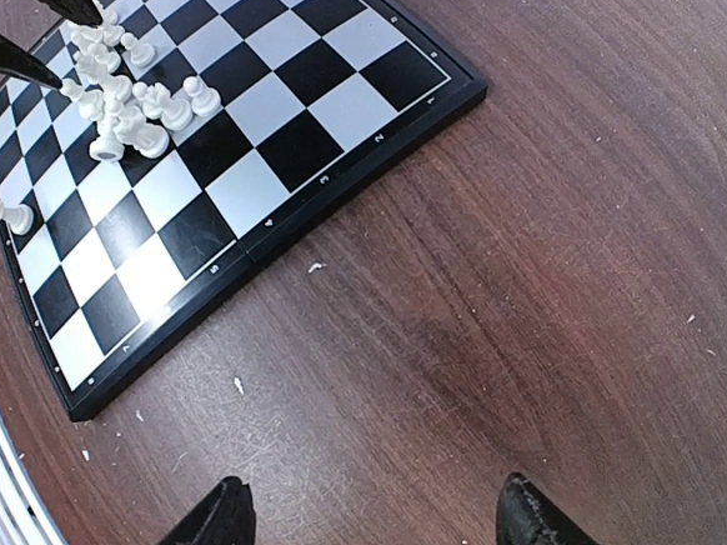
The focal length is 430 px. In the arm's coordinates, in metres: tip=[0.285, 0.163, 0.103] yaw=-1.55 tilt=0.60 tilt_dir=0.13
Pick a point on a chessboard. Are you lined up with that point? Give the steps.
Chessboard: at (332, 81)
Going straight down, the gripper lands at: (389, 429)
Gap right in the image ≈ -0.022 m
Gap up in the image ≈ 0.164 m
Image right, in the arm's axes = (cos(yaw), sin(yaw)) = (cos(-1.55), sin(-1.55)) = (0.021, -1.000)
Image up, in the arm's axes = (-sin(yaw), cos(yaw)) = (1.000, 0.021)
Move = gap right × image right + gap up × image up = -0.022 × (0.021, -1.000) + 0.164 × (1.000, 0.021) = (0.164, 0.025) m
New position = tip + move = (0.285, 0.163) + (0.164, 0.025) = (0.449, 0.188) m
Distance to move = √(0.164² + 0.025²) = 0.166 m
Lined up (within 0.02 m)? 0.166 ≥ 0.02, so no
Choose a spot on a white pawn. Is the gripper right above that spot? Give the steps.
White pawn: at (205, 99)
Going straight down, the gripper lands at: (389, 429)
Gap right in the image ≈ -0.087 m
Gap up in the image ≈ 0.160 m
Image right, in the arm's axes = (cos(yaw), sin(yaw)) = (cos(-1.55), sin(-1.55)) = (0.021, -1.000)
Image up, in the arm's axes = (-sin(yaw), cos(yaw)) = (1.000, 0.021)
Move = gap right × image right + gap up × image up = -0.087 × (0.021, -1.000) + 0.160 × (1.000, 0.021) = (0.158, 0.090) m
New position = tip + move = (0.285, 0.163) + (0.158, 0.090) = (0.443, 0.253) m
Distance to move = √(0.158² + 0.090²) = 0.182 m
Lined up (within 0.02 m)? 0.182 ≥ 0.02, so no
